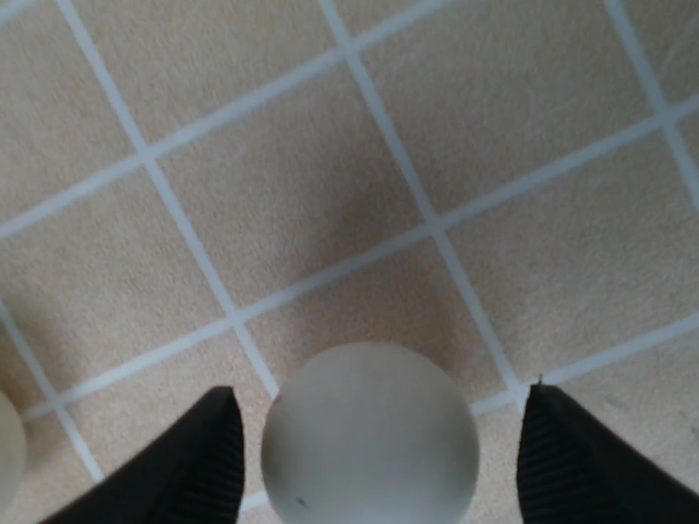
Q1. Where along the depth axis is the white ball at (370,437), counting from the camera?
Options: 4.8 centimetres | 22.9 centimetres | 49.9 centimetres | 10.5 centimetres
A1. 10.5 centimetres

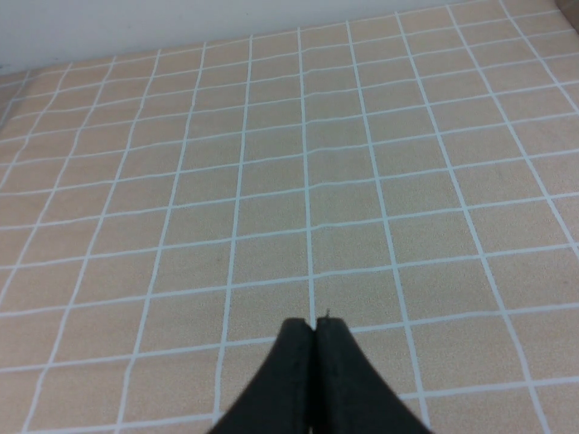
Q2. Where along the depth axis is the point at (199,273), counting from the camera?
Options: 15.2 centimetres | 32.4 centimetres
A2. 32.4 centimetres

